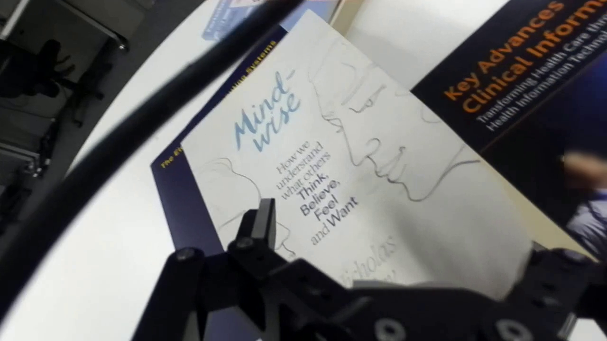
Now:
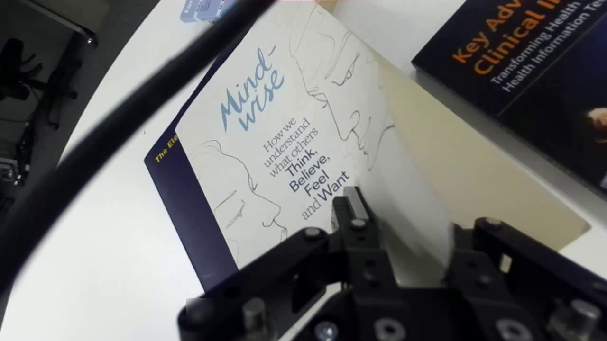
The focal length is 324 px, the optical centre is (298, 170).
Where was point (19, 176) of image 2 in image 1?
[39, 169]
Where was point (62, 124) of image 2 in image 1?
[85, 123]
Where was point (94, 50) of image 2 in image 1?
[125, 55]
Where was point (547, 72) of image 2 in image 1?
[529, 116]
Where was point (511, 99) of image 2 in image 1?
[494, 138]
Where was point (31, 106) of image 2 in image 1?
[59, 103]
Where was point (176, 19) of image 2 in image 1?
[198, 36]
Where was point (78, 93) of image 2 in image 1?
[104, 94]
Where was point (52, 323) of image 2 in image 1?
[48, 314]
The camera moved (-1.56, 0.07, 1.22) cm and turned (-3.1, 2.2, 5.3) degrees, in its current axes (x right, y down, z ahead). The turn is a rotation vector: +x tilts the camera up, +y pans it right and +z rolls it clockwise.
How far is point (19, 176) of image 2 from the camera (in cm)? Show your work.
Same point in image 1: (39, 169)
Lens distortion: small
Corrected for the turn = (39, 169) rotated by (3.1, -2.2, -5.3) degrees = (18, 176)
Disparity in x = 18 - 19 = -1 px, too small to triangulate
Depth by eye ≈ 306.4 cm
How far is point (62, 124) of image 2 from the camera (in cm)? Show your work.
Same point in image 1: (85, 123)
Lens distortion: small
Corrected for the turn = (85, 123) rotated by (3.1, -2.2, -5.3) degrees = (61, 125)
Disparity in x = 61 - 62 = -1 px, too small to triangulate
Depth by eye ≈ 280.0 cm
